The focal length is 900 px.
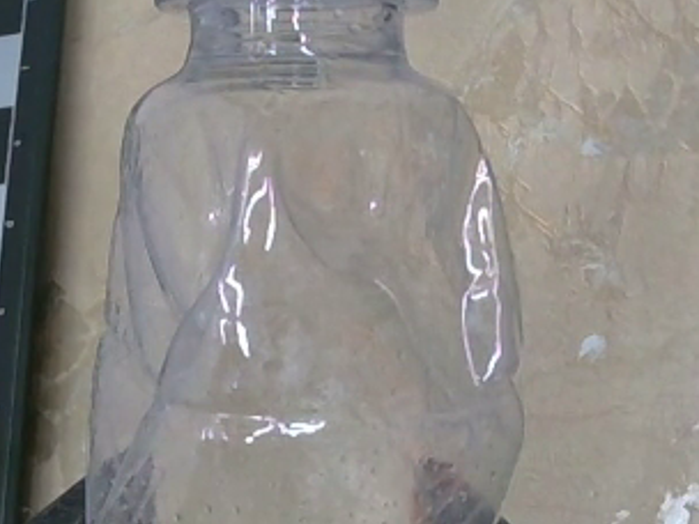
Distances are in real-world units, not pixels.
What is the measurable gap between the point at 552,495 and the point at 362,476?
21.2 centimetres

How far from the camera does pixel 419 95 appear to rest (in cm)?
9.9

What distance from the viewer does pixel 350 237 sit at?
0.299 feet

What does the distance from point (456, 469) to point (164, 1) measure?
0.059m

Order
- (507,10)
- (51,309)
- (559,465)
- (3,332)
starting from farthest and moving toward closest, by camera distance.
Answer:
(507,10), (51,309), (3,332), (559,465)

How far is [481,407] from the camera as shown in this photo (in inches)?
3.73

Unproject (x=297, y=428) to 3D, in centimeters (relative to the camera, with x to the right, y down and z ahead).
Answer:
(-0.5, 1.6, 8.6)

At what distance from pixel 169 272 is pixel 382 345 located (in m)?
0.023

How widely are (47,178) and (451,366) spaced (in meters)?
0.285

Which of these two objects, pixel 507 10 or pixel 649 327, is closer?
pixel 649 327

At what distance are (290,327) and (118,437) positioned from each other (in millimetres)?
24

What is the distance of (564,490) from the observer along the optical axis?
28.2 centimetres

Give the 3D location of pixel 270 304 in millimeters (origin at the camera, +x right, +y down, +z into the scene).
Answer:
(-8, 4, 88)

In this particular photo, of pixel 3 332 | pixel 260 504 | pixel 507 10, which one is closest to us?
pixel 260 504

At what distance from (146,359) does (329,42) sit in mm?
38

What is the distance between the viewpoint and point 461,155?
0.101 m

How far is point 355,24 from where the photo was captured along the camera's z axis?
9.5 cm

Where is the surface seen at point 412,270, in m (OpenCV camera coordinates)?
(0.006, 0.001, 0.093)

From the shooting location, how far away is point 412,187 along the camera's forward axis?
9.5 centimetres

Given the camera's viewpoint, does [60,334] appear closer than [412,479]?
No

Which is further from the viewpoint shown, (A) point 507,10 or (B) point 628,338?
(A) point 507,10

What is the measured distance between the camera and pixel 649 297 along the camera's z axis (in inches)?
11.95

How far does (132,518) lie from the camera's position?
90 millimetres
